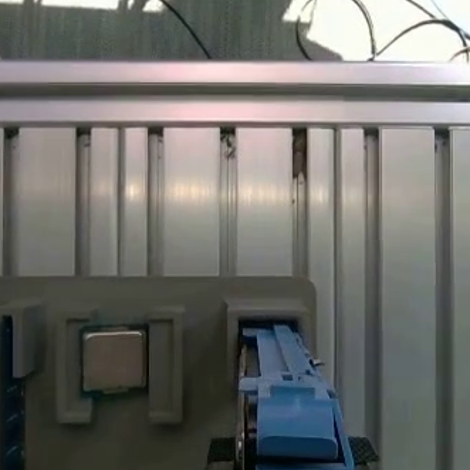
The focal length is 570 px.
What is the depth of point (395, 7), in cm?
117.0
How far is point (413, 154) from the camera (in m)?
0.315
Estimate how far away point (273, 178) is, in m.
0.314
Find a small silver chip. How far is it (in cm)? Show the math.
Location: (112, 352)
Edge pixels: (83, 361), (145, 361)
Apparent size = 145 - 83 = 62 px
Actual size ~ 3.2 cm
Depth = focal length * actual size / apparent size = 570 * 3.2 / 62 = 29.4 cm
